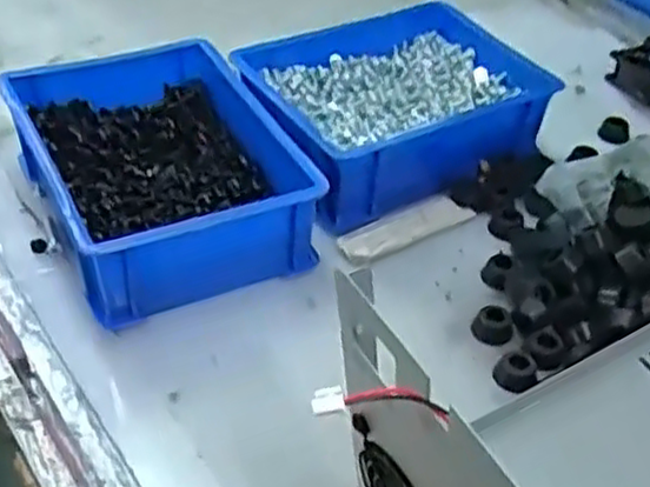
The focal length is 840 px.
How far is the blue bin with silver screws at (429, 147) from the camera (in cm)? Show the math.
Endpoints: (325, 177), (557, 76)
Real size ≈ 18.4 cm
Size in pixels = sqrt((557 - 325)^2 + (177 - 76)^2) = 253 px
Depth = focal length * real size / size in pixels = 840 * 18.4 / 253 = 61.1 cm
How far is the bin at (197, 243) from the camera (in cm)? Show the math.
Endpoints: (64, 247), (320, 170)
Real size ≈ 17.0 cm
Size in pixels = sqrt((320 - 64)^2 + (247 - 170)^2) = 267 px
Depth = focal length * real size / size in pixels = 840 * 17.0 / 267 = 53.5 cm
